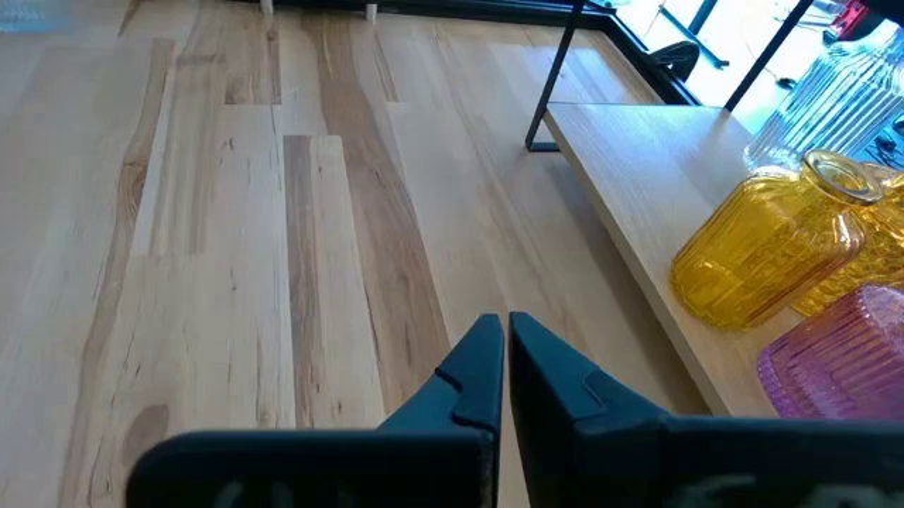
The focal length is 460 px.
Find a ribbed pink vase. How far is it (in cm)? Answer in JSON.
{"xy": [829, 367], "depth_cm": 21.2}
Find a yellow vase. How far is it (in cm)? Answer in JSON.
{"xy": [877, 265], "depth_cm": 24.3}
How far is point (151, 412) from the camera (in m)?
0.22
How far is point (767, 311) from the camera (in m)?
0.25
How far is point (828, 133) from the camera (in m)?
0.31
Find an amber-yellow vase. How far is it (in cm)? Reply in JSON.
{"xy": [780, 237], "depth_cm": 21.7}
